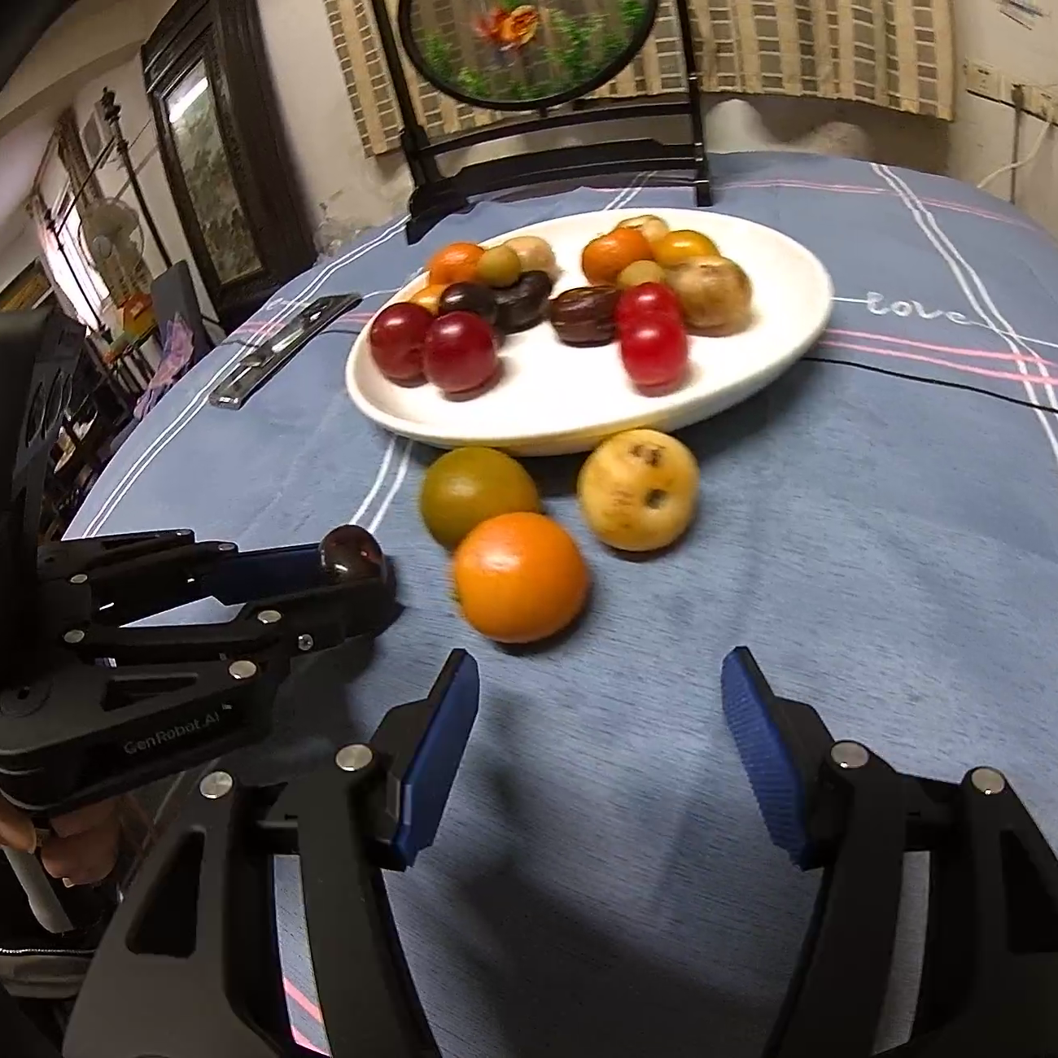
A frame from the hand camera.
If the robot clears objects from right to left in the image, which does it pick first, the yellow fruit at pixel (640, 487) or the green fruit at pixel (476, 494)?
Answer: the yellow fruit
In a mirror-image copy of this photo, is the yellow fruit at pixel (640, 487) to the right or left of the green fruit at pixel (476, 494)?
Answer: left
